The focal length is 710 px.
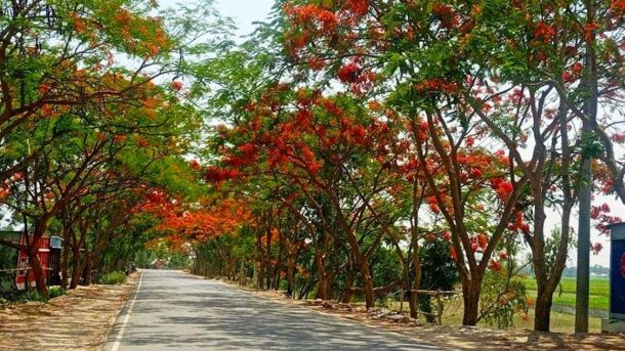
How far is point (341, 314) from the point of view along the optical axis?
22.1 m

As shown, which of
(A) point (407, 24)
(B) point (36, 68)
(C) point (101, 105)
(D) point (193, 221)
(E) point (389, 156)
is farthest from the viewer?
(D) point (193, 221)

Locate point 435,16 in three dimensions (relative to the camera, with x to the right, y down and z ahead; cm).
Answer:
(252, -324, 1445)

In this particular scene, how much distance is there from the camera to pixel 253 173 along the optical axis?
89.6ft

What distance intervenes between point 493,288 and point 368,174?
9113mm

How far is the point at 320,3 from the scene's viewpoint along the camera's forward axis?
1575cm

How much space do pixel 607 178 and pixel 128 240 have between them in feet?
169

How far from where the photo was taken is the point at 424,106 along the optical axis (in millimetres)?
11562

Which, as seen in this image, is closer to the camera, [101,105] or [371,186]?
[101,105]

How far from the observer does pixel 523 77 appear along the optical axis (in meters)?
12.1

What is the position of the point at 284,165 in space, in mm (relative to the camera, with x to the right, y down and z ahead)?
(-1050, -382, 26406)

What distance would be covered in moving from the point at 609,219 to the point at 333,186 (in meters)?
10.5

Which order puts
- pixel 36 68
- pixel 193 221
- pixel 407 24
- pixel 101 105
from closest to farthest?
pixel 36 68 < pixel 407 24 < pixel 101 105 < pixel 193 221

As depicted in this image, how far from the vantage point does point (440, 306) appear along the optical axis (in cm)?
1886

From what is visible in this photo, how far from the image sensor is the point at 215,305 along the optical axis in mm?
24547

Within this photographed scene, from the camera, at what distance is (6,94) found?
13984 mm

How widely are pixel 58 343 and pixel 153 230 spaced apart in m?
48.5

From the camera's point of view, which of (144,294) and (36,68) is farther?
(144,294)

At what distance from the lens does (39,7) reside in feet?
43.9

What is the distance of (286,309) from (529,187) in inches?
356

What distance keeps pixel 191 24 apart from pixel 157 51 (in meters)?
1.51

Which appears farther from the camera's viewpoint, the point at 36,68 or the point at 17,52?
the point at 17,52

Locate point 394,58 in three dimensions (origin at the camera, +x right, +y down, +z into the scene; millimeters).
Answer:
(1378, -1951, 11836)
